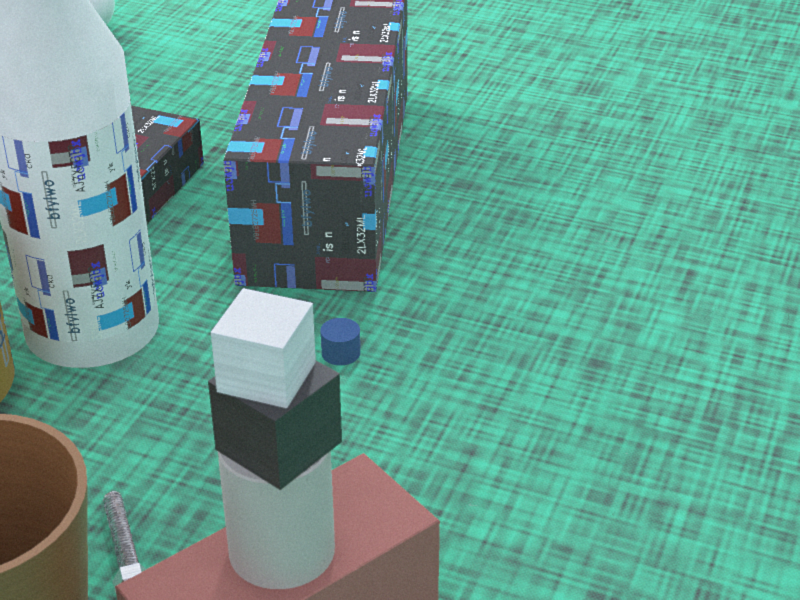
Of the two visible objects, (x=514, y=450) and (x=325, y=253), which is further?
(x=325, y=253)

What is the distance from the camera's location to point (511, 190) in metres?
0.77

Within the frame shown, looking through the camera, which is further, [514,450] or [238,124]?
[238,124]

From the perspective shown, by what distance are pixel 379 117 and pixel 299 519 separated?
0.27 metres

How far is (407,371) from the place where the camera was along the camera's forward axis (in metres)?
0.65

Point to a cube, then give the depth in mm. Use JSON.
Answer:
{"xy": [279, 429], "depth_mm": 440}

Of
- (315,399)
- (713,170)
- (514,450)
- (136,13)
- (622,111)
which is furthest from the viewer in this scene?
(136,13)

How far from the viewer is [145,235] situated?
25.33 inches

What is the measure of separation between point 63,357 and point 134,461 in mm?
75

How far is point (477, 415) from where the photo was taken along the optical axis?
0.62m

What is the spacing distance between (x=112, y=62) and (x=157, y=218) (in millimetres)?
174

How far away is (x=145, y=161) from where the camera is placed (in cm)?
73.9

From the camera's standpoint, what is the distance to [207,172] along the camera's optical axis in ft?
2.58

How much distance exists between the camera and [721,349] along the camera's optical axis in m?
0.66

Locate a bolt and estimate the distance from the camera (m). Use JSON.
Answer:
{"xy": [121, 538], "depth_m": 0.554}

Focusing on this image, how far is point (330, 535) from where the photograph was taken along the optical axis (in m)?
0.49

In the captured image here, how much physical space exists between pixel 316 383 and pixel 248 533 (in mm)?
61

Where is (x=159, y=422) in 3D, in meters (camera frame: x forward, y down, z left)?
(0.622, 0.053, 0.105)

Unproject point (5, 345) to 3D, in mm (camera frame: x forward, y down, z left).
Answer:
(624, 20, 172)
